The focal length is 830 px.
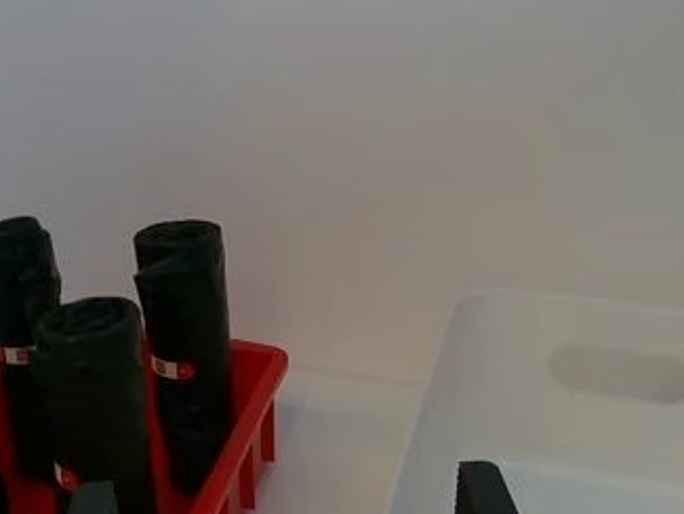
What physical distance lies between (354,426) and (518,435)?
0.359 feet

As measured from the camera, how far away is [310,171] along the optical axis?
1.863 ft

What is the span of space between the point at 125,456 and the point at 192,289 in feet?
0.327

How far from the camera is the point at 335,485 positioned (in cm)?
50.5

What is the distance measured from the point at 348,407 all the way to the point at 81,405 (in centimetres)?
27.3

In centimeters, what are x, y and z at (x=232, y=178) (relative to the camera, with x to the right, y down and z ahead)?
(-7.8, -5.6, 58.1)

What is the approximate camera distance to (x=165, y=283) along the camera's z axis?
1.386ft

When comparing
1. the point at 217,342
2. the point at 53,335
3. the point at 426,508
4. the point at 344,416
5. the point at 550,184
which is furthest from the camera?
the point at 344,416

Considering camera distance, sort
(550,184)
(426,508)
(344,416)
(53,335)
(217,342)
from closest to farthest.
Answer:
(53,335)
(426,508)
(217,342)
(550,184)
(344,416)

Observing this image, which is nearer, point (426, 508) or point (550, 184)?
point (426, 508)

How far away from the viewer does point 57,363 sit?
1.090 ft

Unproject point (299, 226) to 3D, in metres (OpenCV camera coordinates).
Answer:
(-0.031, -0.022, 0.586)

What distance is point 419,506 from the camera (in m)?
0.398

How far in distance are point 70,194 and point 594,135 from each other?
372 mm

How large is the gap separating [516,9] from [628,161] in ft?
0.380

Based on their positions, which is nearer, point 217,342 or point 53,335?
point 53,335

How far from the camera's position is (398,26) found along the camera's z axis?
51.8 centimetres

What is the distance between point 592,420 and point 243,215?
0.266 meters

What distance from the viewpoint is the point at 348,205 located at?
22.54 inches

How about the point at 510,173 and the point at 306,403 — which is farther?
the point at 306,403

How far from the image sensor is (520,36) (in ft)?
1.663

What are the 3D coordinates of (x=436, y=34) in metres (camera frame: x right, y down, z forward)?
(0.058, -0.137, 0.516)

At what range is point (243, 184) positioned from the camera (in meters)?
0.581
